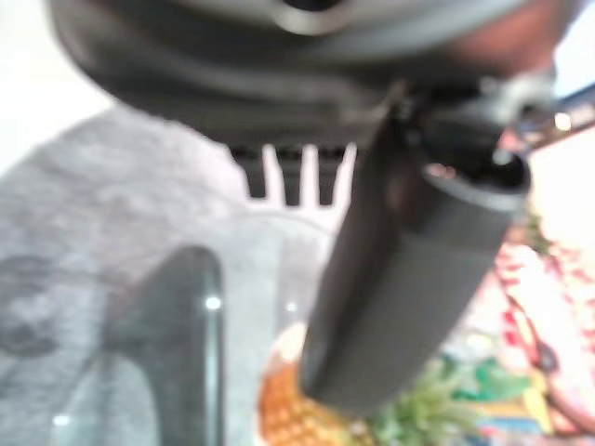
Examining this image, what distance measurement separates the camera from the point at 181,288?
0.33m

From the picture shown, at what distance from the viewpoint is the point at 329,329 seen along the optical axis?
0.291 ft

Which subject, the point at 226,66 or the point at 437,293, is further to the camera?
the point at 437,293

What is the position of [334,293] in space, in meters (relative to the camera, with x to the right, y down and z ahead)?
(0.007, 0.018, 0.084)

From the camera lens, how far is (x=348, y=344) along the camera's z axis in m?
0.09

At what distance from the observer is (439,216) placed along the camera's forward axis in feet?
0.18

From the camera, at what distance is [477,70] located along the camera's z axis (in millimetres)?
48

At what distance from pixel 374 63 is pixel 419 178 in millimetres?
22

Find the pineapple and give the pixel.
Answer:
(298, 417)

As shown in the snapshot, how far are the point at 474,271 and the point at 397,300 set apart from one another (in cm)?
1.8

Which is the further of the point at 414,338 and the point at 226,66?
the point at 414,338

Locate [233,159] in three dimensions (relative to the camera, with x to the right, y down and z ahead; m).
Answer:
(-0.028, -0.027, 0.102)

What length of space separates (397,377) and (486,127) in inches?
2.94

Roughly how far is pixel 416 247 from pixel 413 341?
0.03 meters

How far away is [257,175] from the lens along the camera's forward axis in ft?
0.38

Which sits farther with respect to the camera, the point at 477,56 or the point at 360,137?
the point at 360,137

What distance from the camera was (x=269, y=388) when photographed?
11.45 inches

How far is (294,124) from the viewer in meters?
0.06
